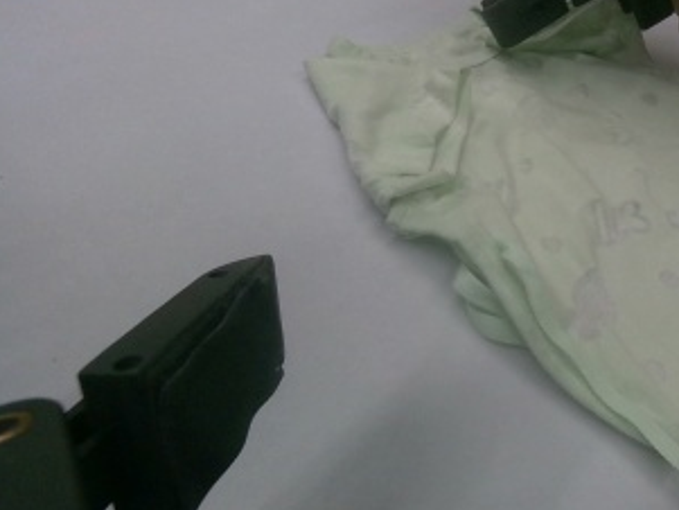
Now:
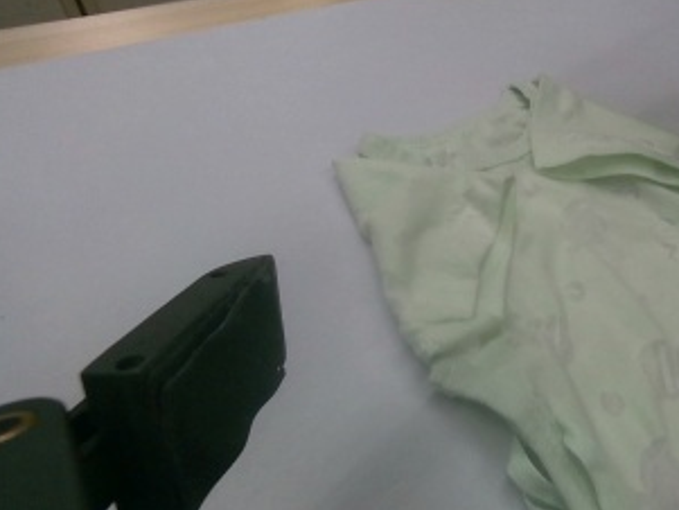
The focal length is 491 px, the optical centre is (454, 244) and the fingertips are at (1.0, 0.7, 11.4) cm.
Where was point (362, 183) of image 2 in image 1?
[330, 77]
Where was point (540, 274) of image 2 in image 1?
[492, 149]
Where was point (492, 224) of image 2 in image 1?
[450, 109]
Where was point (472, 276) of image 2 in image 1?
[429, 145]
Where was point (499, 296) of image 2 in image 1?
[453, 163]
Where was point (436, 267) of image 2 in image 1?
[397, 140]
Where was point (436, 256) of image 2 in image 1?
[397, 131]
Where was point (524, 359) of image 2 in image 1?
[472, 205]
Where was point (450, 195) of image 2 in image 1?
[411, 86]
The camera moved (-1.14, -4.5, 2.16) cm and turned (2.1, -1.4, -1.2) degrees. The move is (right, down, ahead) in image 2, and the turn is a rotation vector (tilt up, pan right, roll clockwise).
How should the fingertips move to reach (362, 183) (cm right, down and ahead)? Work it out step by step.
In image 1: (330, 77)
Lens distortion: small
With the camera's turn undone = (330, 77) rotated by (-2.1, 1.4, 1.2) degrees = (347, 95)
Parallax in y = 95 − 183 = -88 px
Pixels from centre = 95 − 244 = -149 px
Depth = (focal length × move down − pixels from centre × move ahead) / parallax = (491 × (-4.5) − (-149) × 2.16) / (-88) = (-2209.5 − (-321.84)) / (-88) = -1887.66 / (-88) = 21.5 cm
Right of the camera = (x − centre x) × depth / focal length = (362 − 454) × 21.5 / 491 = -4.0 cm
Down from the camera = (y − centre y) × depth / focal length = (183 − 244) × 21.5 / 491 = -2.7 cm
Offset = (right, down, depth) − fingertips = (-4.0, -2.7, 21.5) − (1.0, 0.7, 11.4) = (-5.0, -3.4, 10.1) cm
Between the fingers? no
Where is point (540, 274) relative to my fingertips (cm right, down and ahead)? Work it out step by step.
In image 1: (492, 149)
Lens distortion: small
With the camera's turn undone = (492, 149) rotated by (-2.1, 1.4, 1.2) degrees = (506, 168)
Parallax in y = 168 − 274 = -106 px
Pixels from centre = 168 − 244 = -76 px
Depth = (focal length × move down − pixels from centre × move ahead) / parallax = (491 × (-4.5) − (-76) × 2.16) / (-106) = (-2209.5 − (-164.16)) / (-106) = -2045.34 / (-106) = 19.3 cm
Right of the camera = (x − centre x) × depth / focal length = (540 − 454) × 19.3 / 491 = 3.4 cm
Down from the camera = (y − centre y) × depth / focal length = (274 − 244) × 19.3 / 491 = 1.2 cm
Offset = (right, down, depth) − fingertips = (3.4, 1.2, 19.3) − (1.0, 0.7, 11.4) = (2.4, 0.5, 7.9) cm
Between the fingers? no
